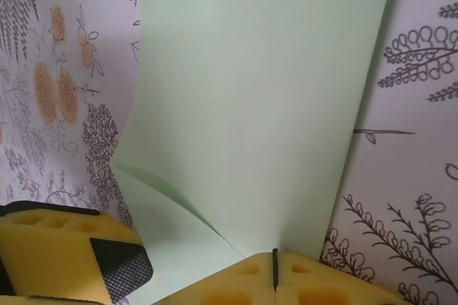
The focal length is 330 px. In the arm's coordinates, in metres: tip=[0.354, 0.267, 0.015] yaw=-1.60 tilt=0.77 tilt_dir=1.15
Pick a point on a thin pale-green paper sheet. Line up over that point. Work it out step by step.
Thin pale-green paper sheet: at (261, 29)
Where the gripper would land: (280, 265)
Gap right in the image ≈ -0.003 m
Gap up in the image ≈ 0.066 m
Image right, in the arm's axes = (cos(yaw), sin(yaw)) = (cos(-1.60), sin(-1.60)) = (-0.029, -1.000)
Image up, in the arm's axes = (-sin(yaw), cos(yaw)) = (1.000, -0.029)
Move = gap right * image right + gap up * image up = -0.003 * (-0.029, -1.000) + 0.066 * (1.000, -0.029) = (0.066, 0.001) m
New position = tip + move = (0.354, 0.267) + (0.066, 0.001) = (0.420, 0.268) m
Distance to move = sqrt(0.066^2 + 0.001^2) = 0.066 m
Lined up to begin with (within 0.02 m)? 0.066 >= 0.02, so no
